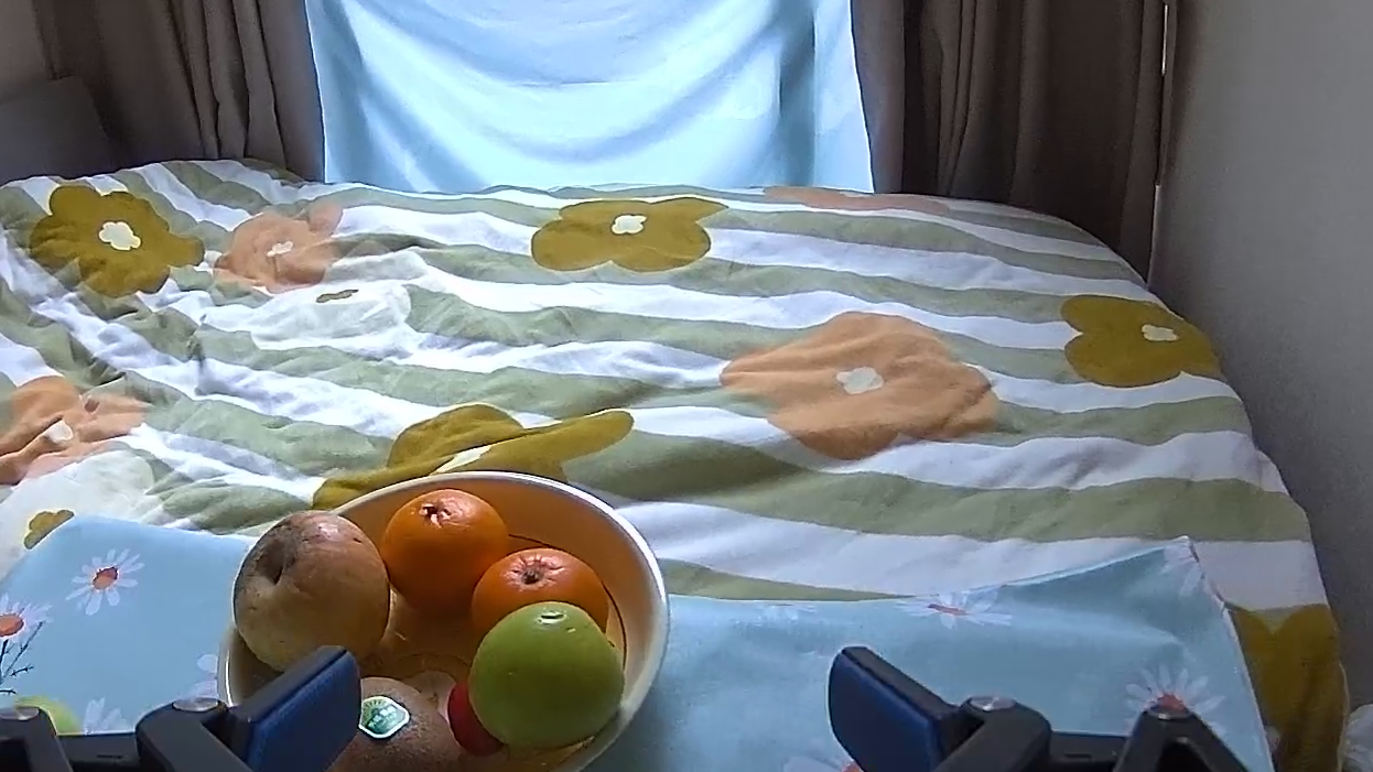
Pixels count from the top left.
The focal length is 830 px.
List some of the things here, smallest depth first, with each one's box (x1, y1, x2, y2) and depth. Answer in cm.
green apple: [467, 602, 624, 750], 28.2 cm
small red fruit: [447, 682, 502, 757], 31.0 cm
yellowish brown round fruit: [234, 511, 391, 671], 32.3 cm
orange fruit: [469, 546, 609, 635], 34.0 cm
orange fruit: [379, 489, 511, 612], 36.4 cm

